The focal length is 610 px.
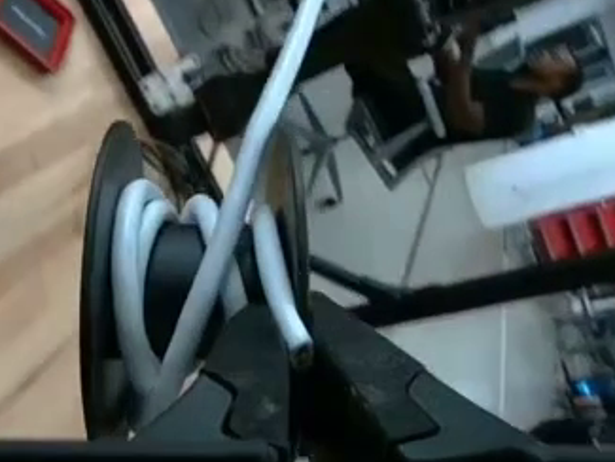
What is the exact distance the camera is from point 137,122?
860 mm

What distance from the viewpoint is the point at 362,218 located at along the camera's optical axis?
3600 mm

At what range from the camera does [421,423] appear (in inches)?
2.49

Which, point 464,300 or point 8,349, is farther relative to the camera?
point 464,300

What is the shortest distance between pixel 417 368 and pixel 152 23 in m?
0.976

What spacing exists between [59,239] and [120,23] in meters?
0.368

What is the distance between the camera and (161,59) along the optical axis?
93.7 cm

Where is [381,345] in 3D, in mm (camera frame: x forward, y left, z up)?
(83, -9, -15)

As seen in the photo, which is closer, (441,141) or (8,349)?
(8,349)

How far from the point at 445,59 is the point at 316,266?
1.950 metres

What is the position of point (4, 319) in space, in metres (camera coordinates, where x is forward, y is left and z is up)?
(0.579, 0.301, -0.088)

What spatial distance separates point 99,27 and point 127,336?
0.827 metres

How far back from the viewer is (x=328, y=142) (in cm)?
306.9

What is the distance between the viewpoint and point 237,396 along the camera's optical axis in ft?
0.219

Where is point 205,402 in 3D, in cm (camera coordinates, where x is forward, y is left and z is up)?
(6.5, 1.1, -1.8)

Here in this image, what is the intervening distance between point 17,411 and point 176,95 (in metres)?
0.520

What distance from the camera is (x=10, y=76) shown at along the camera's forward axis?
66.7 cm

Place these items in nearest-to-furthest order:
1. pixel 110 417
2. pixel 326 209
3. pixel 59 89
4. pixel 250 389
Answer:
pixel 250 389
pixel 110 417
pixel 59 89
pixel 326 209

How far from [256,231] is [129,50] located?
83.8 centimetres

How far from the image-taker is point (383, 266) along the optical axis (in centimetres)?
365.7

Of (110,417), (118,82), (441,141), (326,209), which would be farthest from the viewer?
(326,209)

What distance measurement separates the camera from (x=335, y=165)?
326.8 centimetres
